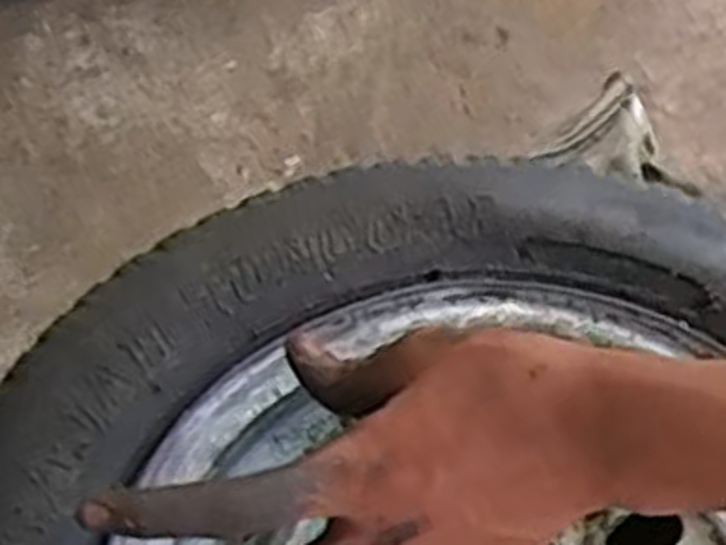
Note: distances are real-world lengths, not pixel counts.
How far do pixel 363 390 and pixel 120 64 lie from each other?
1.207 meters

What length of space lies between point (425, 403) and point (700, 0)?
1.323 metres

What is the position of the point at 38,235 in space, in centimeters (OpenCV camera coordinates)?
(-38.0, -4.3, 139.7)

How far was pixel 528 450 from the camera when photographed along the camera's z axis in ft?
1.188

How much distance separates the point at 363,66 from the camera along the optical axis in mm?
1522

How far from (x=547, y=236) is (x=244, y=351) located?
154 millimetres

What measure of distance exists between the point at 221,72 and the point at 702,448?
1.248 m

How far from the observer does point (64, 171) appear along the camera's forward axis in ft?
4.716

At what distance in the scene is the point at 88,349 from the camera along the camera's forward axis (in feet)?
1.735

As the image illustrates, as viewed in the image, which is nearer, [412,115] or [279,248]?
[279,248]

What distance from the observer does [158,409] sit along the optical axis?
1.701ft

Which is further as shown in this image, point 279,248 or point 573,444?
point 279,248

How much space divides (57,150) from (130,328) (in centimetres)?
99.2

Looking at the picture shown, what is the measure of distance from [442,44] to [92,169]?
0.467 meters

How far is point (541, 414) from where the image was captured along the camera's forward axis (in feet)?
1.190

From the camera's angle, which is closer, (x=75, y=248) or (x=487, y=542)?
(x=487, y=542)

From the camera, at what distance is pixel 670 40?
1.518 m

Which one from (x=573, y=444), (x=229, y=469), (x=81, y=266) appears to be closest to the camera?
(x=573, y=444)

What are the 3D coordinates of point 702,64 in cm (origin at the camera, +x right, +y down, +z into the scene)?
(43.0, -26.3, 149.4)

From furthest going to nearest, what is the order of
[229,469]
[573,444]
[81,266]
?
1. [81,266]
2. [229,469]
3. [573,444]

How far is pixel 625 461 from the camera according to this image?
1.174ft

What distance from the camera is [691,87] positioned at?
1.476m

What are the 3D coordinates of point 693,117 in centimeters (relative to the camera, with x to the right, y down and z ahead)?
(40.9, -19.2, 145.9)
